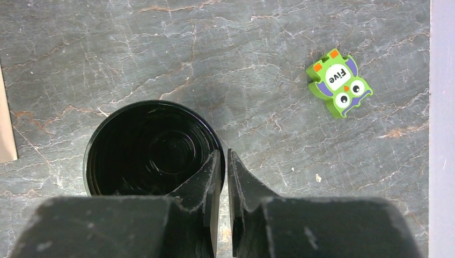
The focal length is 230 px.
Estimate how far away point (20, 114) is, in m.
0.243
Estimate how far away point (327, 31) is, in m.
0.276
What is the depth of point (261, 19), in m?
0.267
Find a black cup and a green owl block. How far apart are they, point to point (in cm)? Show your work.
Black cup: at (154, 142), depth ≈ 21.7 cm
Green owl block: at (337, 86), depth ≈ 25.9 cm
Difference across the image ≈ 20.1 cm
Depth difference = 25.9 - 21.7 = 4.2 cm
Total distance = √(difference across the image² + depth difference²) = √(20.1² + 4.2²) = 20.5 cm
